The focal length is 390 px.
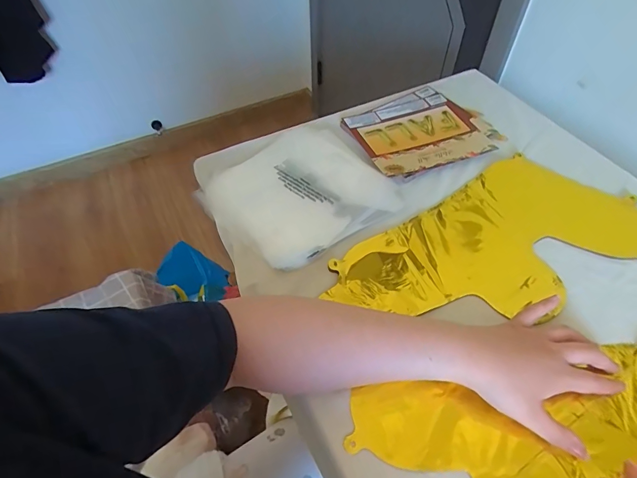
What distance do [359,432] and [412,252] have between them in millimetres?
221

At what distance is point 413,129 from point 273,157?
23.6cm

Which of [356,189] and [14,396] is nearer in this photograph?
[14,396]

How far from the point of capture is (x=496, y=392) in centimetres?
34.5

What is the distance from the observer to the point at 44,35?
1.267 metres

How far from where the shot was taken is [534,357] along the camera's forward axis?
365 mm

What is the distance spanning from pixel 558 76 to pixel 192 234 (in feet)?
4.363

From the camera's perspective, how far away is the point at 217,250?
63.67 inches

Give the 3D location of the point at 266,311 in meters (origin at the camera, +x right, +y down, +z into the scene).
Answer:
(-0.050, 0.070, 0.370)

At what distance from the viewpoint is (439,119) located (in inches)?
25.45

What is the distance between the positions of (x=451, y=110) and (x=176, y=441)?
0.737 m

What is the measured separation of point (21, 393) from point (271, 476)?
0.377 meters

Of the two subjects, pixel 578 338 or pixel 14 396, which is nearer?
pixel 14 396

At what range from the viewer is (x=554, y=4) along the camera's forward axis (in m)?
0.828

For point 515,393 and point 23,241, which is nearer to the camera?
point 515,393

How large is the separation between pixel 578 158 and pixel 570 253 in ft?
0.726

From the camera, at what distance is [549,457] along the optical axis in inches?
13.83

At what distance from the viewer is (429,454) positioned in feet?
1.154

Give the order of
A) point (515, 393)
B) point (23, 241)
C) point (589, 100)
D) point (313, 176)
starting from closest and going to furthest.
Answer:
point (515, 393)
point (313, 176)
point (589, 100)
point (23, 241)

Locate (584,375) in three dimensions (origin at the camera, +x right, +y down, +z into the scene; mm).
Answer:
(250, 129, 363)

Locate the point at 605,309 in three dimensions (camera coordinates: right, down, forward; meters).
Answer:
(0.324, 0.079, 0.436)

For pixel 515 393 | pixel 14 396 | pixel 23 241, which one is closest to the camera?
pixel 14 396

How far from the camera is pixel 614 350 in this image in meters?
0.407
